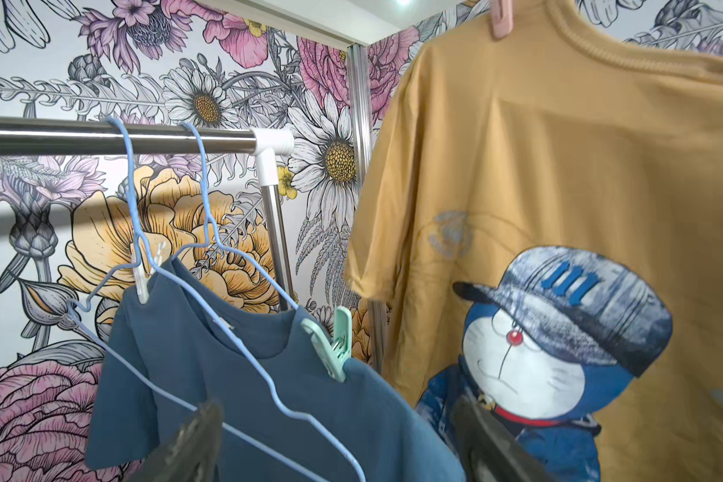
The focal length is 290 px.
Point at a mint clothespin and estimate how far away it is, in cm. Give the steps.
Position in the image: (332, 351)
Endpoints: (317, 353), (351, 334)
Size in pixels = sqrt((351 - 317)^2 + (353 - 334)^2) = 39 px
Physical size ≈ 2.8 cm
Distance = focal length * physical size / size in pixels = 290 * 2.8 / 39 = 20.8 cm
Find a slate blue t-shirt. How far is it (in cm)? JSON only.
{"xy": [170, 340], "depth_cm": 34.5}
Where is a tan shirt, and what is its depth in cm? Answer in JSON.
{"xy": [574, 141], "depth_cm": 26.8}
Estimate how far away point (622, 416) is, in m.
0.290
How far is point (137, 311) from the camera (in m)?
0.352
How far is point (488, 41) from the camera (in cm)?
29.9
